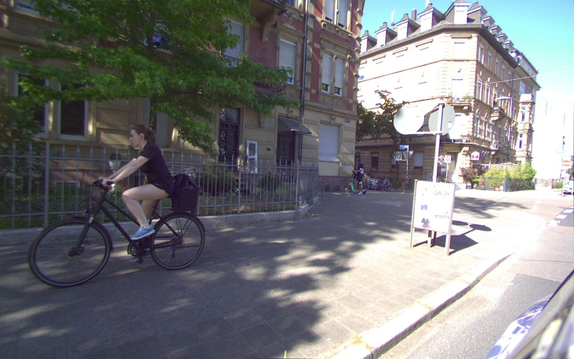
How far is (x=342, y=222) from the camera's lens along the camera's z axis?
24.3 ft

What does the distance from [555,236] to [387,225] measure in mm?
4576

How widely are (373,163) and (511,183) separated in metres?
13.8

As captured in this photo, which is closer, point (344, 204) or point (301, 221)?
point (301, 221)

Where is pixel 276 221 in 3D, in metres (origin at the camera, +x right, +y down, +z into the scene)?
(-0.17, 1.01, 6.90)

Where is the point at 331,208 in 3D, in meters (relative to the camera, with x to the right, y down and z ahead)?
(1.57, 1.00, 9.59)

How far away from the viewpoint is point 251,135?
524 inches

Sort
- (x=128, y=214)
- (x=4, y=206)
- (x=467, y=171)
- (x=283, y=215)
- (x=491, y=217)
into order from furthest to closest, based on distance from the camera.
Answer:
1. (x=467, y=171)
2. (x=491, y=217)
3. (x=283, y=215)
4. (x=4, y=206)
5. (x=128, y=214)

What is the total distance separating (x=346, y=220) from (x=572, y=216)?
10.5m

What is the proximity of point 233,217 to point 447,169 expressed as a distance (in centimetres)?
2966

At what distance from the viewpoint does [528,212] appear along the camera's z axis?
40.1 feet

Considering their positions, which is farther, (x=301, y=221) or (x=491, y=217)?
(x=491, y=217)

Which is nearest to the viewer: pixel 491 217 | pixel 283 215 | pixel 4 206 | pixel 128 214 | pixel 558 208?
pixel 128 214

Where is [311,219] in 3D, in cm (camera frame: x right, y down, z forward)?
(72, 105, 756)

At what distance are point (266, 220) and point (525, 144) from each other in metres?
48.9

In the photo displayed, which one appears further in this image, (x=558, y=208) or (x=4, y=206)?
(x=558, y=208)

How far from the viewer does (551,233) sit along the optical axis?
26.9 ft

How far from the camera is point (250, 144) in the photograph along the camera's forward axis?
13218 mm

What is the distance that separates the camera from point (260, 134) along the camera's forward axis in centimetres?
1359

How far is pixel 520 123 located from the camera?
133 feet

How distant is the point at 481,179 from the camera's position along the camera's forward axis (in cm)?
3075

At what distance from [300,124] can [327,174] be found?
3.36m

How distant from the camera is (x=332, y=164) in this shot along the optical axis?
1633 centimetres
